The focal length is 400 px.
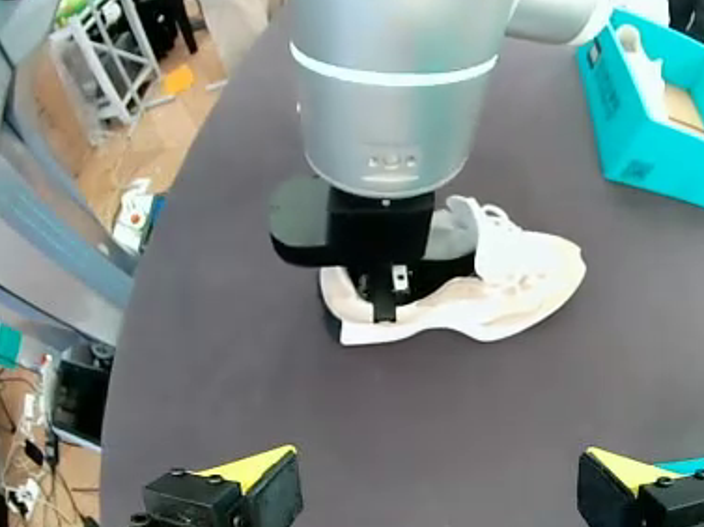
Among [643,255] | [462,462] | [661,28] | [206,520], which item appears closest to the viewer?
[206,520]

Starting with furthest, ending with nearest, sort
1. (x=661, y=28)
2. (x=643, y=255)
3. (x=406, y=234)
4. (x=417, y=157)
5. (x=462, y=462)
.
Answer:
(x=661, y=28), (x=643, y=255), (x=462, y=462), (x=406, y=234), (x=417, y=157)

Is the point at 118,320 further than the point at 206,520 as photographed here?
Yes

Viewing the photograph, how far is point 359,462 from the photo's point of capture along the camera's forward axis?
1.202 ft

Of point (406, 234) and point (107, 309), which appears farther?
point (107, 309)

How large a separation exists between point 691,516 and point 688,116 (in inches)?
33.98

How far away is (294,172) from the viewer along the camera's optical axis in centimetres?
53.5

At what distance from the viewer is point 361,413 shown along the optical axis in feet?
1.273

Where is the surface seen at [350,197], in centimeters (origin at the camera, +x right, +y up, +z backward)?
(-0.2, 4.0, -23.8)

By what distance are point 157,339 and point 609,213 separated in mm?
627

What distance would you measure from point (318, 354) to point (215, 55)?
7.313 ft

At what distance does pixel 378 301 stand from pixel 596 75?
57.9cm

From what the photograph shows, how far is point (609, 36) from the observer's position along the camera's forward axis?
46.8 centimetres

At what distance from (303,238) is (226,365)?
0.769 feet

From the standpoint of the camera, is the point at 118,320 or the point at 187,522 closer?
the point at 187,522

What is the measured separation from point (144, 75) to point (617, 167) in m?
2.345

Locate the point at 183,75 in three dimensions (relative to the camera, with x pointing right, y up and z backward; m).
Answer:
(-1.009, 1.073, -1.929)

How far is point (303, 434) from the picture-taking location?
38.5 centimetres

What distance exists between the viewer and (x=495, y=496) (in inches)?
13.07

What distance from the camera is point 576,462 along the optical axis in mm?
333

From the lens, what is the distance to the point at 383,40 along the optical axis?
128mm

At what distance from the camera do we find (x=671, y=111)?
0.550 meters

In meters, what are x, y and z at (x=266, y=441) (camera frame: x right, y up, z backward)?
(-0.100, -0.185, -0.386)
